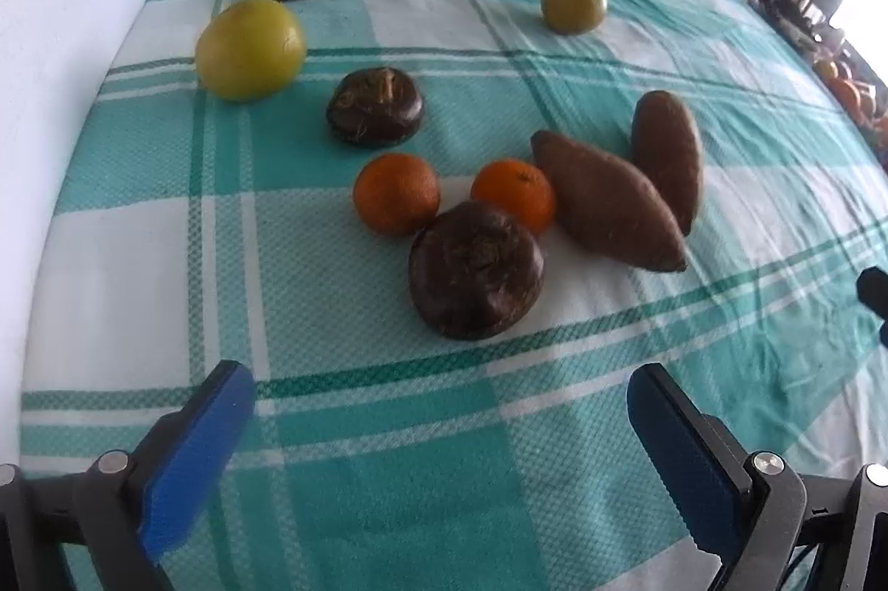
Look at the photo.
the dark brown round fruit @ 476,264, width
The estimated width of the dark brown round fruit @ 476,264 is 0.047 m.
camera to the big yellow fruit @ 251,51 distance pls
Along the camera's viewing axis, the big yellow fruit @ 251,51 is 0.175 m out.
